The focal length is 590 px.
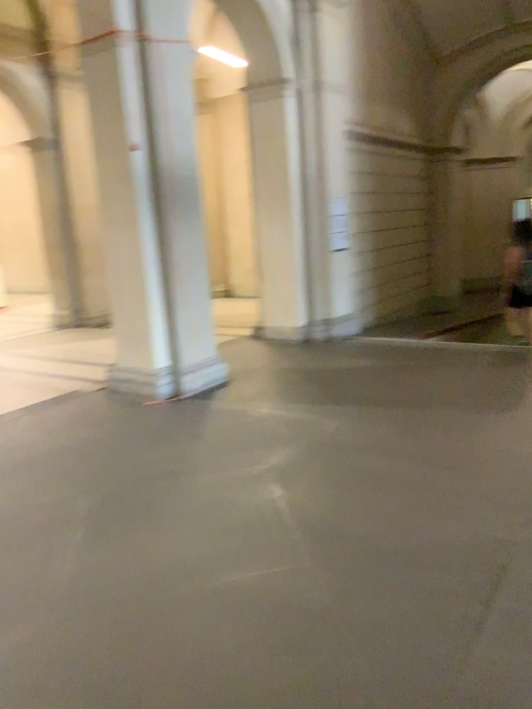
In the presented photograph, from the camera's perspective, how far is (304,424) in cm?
461

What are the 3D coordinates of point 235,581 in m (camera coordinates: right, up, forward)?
(-0.13, -1.05, 2.64)

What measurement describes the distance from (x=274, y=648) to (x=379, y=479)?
1.55 meters

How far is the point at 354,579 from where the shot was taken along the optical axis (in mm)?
2594

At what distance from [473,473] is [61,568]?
7.78 feet

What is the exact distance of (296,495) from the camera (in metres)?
3.43

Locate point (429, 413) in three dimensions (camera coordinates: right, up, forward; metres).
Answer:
(1.30, -0.52, 4.66)

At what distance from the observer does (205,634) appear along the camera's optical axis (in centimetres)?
231

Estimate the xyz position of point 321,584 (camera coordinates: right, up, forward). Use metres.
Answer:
(0.25, -1.04, 2.57)

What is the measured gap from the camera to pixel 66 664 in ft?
7.21

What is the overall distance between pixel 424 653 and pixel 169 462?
2.30 meters

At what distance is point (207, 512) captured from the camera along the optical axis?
3.31m

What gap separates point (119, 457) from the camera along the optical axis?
420 centimetres

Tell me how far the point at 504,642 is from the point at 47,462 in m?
3.20

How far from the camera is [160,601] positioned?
2537 mm

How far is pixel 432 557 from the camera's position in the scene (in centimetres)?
271
